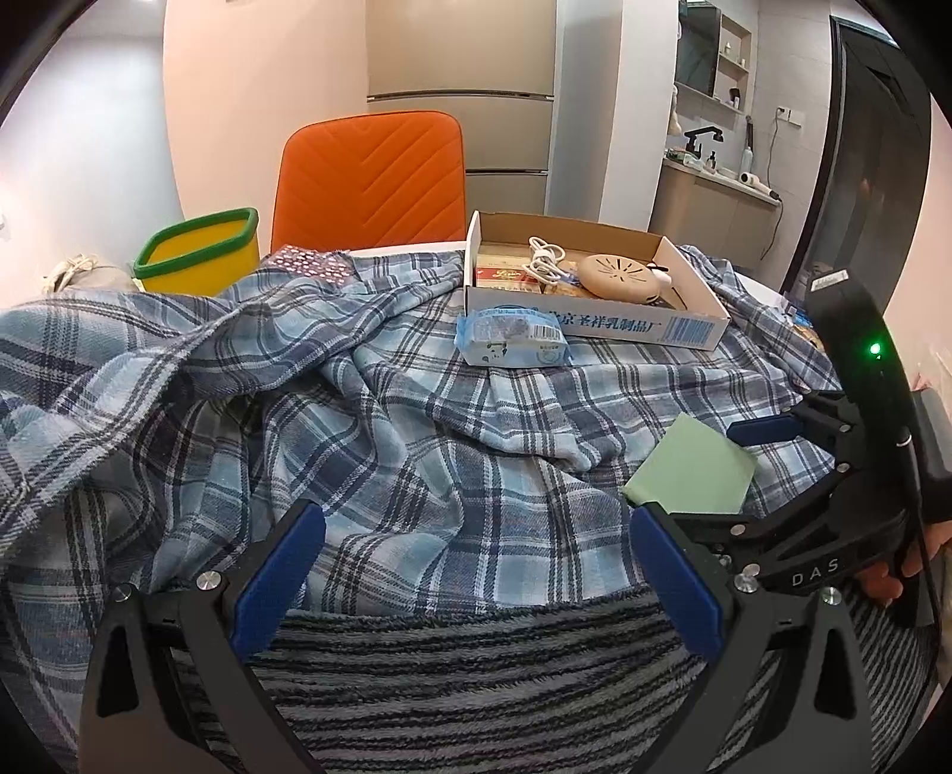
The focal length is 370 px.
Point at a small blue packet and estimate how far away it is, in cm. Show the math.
Location: (510, 337)
Edges: (455, 337), (564, 337)
Span in pixels = 564 - 455 = 109 px
Actual span ≈ 7.5 cm
Distance from the camera = focal length · actual span / span in pixels = 370 · 7.5 / 109 = 25.5 cm
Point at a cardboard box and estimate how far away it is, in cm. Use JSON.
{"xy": [699, 326], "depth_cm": 27.2}
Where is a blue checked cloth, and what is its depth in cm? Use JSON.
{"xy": [163, 425], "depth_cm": 13.6}
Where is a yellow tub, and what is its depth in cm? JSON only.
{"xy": [200, 256], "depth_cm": 24.1}
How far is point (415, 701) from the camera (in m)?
0.087
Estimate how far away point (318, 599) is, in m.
0.131
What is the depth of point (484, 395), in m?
0.243
